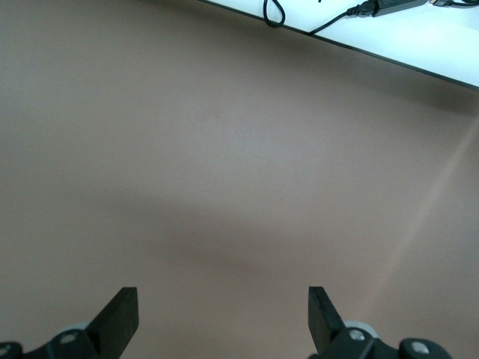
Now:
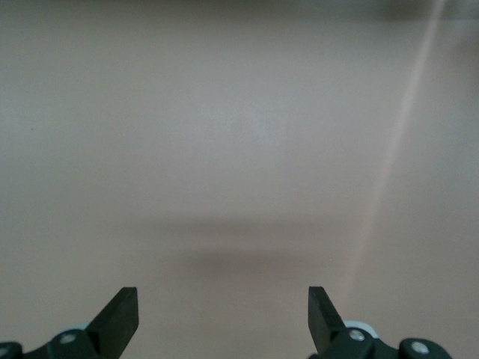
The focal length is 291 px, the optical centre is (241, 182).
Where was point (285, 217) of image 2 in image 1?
[289, 275]
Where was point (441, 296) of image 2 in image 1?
out of view
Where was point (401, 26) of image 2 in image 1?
[447, 117]
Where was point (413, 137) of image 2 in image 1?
[433, 226]
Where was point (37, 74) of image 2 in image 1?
[73, 65]
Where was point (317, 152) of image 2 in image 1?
[338, 218]
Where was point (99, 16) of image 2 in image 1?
[154, 25]
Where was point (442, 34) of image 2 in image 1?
out of view
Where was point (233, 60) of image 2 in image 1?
[278, 105]
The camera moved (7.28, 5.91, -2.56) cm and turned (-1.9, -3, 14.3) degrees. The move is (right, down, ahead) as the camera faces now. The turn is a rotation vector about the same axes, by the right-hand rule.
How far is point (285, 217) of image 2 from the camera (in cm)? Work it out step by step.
In image 1: (289, 275)
Lens distortion: small
Corrected for the turn = (289, 275) rotated by (1.9, 3, -14.3) degrees = (325, 249)
Disparity in x = 325 - 285 = 40 px
Pixels from centre = 325 - 241 = 84 px
Depth = (focal length × move right - pixels from centre × move ahead) / disparity = (291 × 7.28 - 84 × (-2.56)) / 40 = (2118.48 - (-215.04)) / 40 = 2333.52 / 40 = 58.3 cm
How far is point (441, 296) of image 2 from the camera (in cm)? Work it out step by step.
In image 1: out of view, so can't triangulate
Depth ≈ 59.5 cm
